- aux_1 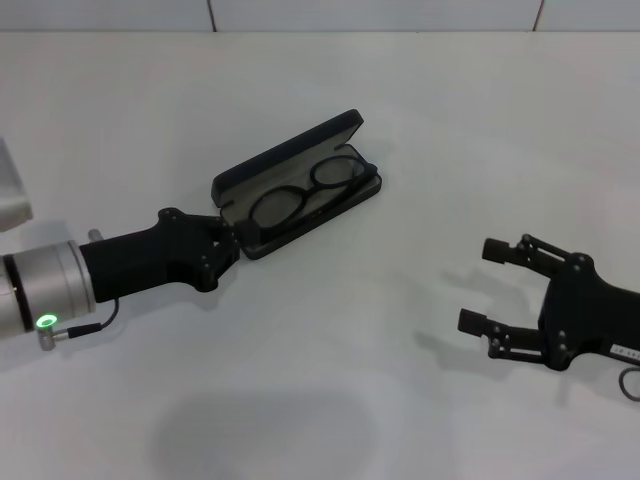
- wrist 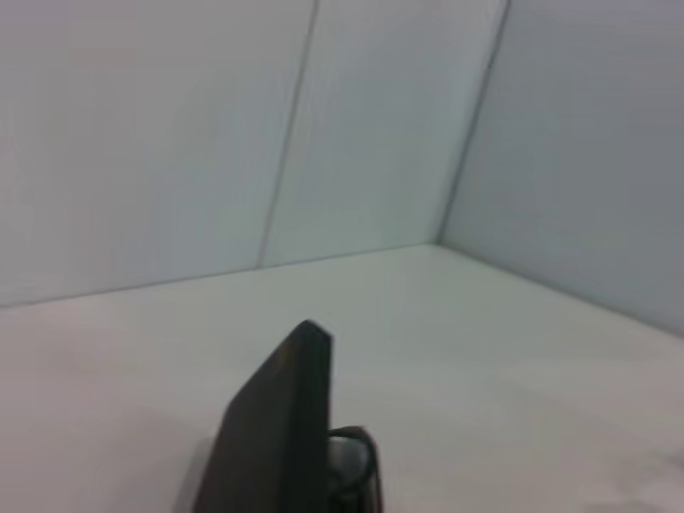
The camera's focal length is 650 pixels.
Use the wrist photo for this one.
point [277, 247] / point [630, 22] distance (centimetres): 50.3
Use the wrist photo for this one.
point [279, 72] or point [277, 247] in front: point [279, 72]
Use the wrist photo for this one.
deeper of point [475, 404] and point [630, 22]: point [630, 22]
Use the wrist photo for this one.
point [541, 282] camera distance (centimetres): 86.1
